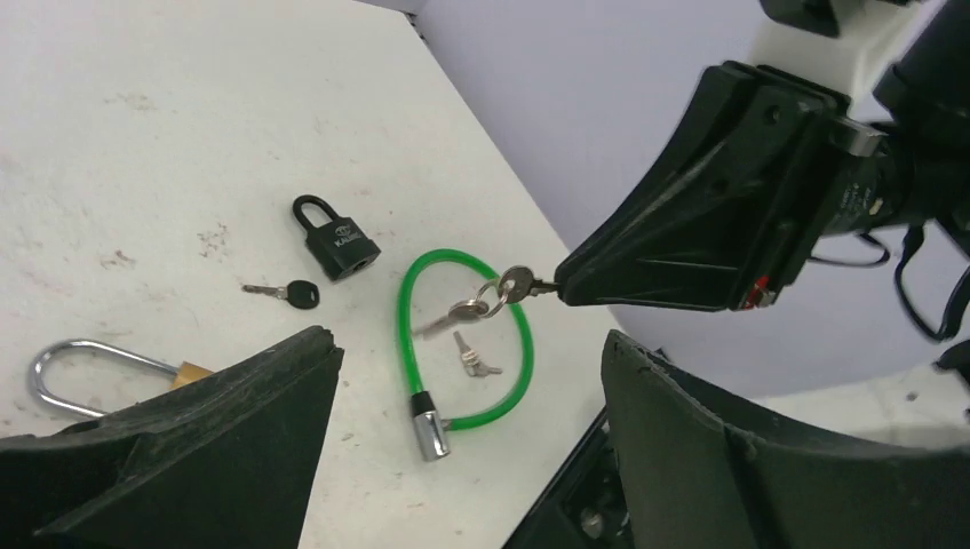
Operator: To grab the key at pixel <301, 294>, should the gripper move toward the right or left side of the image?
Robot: left
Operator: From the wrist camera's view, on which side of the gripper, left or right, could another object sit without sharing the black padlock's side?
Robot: right
